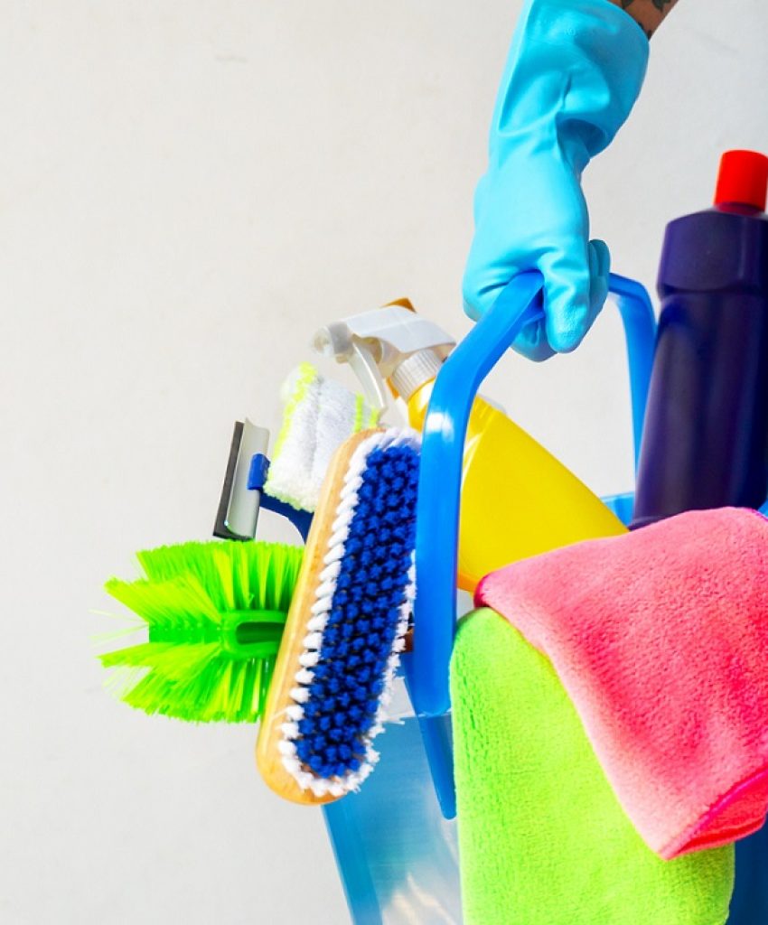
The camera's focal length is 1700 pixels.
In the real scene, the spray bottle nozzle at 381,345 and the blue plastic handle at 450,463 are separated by 17.1 cm, point to point.
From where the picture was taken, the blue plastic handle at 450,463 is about 81.0 cm away.
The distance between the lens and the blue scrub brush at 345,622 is 80.6 cm.
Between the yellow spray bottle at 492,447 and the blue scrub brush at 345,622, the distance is 22.6 cm.
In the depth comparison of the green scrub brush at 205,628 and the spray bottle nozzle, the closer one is the green scrub brush.
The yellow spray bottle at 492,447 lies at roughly 99.8 cm from the camera.
